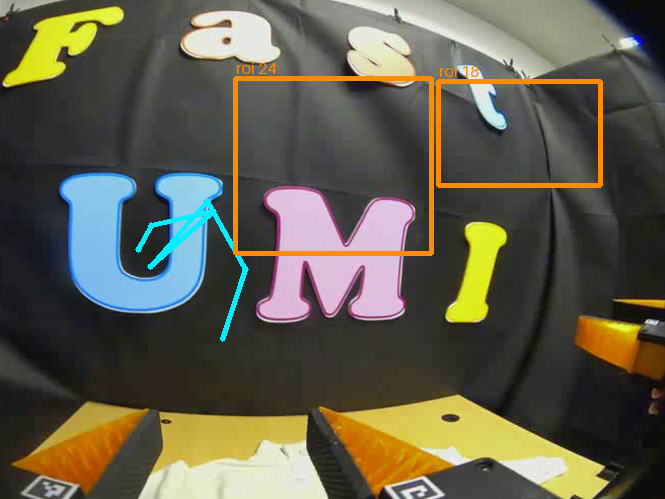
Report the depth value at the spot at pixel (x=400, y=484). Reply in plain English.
The z-distance from the camera to the spot at pixel (x=400, y=484) is 7.0 centimetres.
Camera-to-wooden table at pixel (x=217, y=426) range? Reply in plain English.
The wooden table at pixel (x=217, y=426) has a depth from the camera of 62.0 centimetres.
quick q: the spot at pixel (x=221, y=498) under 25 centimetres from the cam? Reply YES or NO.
NO
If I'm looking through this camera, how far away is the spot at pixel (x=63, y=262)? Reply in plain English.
The camera sees the spot at pixel (x=63, y=262) at a depth of 48.7 centimetres.
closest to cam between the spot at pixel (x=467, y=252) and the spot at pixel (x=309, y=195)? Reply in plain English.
Measured from the camera, the closer of the spot at pixel (x=467, y=252) and the spot at pixel (x=309, y=195) is the spot at pixel (x=309, y=195).
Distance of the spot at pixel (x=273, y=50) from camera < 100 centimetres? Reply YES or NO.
YES
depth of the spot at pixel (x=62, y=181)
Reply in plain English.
Looking through the camera, the spot at pixel (x=62, y=181) is about 47.3 centimetres away.
